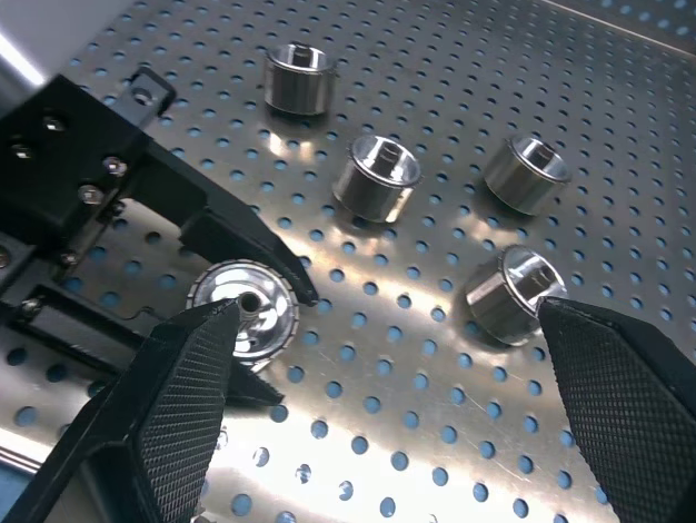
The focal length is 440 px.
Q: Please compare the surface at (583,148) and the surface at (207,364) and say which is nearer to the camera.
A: surface at (207,364)
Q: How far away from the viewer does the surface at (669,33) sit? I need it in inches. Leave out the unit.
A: 14.9
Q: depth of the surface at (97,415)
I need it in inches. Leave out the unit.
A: 2.4
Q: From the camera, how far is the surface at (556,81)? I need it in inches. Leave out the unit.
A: 12.6
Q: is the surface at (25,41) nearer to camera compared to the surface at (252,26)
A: yes
